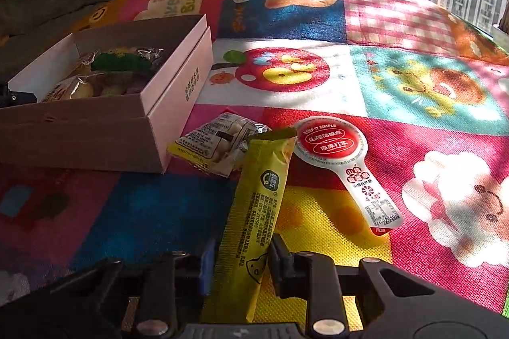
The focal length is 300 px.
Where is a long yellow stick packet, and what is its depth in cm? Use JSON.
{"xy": [257, 207], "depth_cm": 13.0}
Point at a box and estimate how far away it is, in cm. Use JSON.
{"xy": [172, 87], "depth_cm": 23.1}
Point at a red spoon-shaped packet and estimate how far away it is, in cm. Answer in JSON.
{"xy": [341, 155], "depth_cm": 20.5}
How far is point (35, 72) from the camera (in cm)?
27.9
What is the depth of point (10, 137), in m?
0.217
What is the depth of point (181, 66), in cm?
24.8
